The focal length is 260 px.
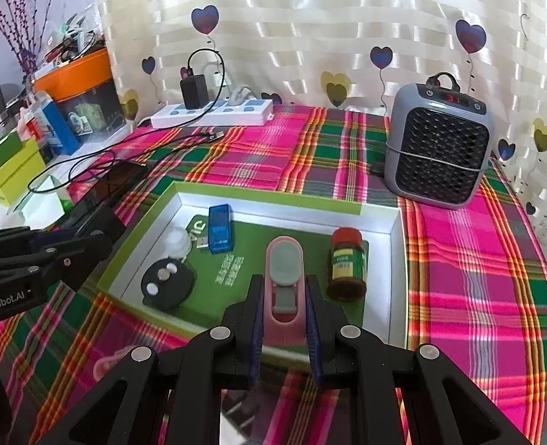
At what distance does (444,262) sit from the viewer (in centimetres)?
20.7

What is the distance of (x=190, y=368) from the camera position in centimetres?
6.3

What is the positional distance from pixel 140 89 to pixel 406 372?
0.66 m

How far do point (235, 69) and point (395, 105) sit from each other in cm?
37.5

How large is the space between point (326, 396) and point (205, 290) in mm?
130

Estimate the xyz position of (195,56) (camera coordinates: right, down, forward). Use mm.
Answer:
(-173, -361, 464)

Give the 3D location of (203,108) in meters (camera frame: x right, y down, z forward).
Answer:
(-0.140, -0.223, 0.466)

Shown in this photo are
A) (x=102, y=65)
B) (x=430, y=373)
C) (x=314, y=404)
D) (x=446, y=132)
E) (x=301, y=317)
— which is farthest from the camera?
(x=102, y=65)

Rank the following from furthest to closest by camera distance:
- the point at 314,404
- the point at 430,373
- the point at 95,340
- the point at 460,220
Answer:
the point at 460,220 > the point at 95,340 > the point at 314,404 > the point at 430,373

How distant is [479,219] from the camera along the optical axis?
0.24 metres

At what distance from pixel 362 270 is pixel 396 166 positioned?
0.434ft

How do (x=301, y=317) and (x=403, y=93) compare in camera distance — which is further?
(x=403, y=93)

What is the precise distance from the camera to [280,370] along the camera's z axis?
0.533 ft

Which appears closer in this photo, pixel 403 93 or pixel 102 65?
pixel 403 93

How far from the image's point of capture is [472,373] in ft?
0.43

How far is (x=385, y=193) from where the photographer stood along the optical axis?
10.89 inches

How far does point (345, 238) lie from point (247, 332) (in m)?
0.14

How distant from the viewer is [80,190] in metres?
0.35

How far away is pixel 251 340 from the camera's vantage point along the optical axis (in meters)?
0.08

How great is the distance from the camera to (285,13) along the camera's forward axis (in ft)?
1.16

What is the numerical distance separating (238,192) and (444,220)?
0.23 metres

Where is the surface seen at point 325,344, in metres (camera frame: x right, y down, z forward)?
(0.016, 0.039, 0.075)

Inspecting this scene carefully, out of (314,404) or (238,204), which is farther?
(238,204)
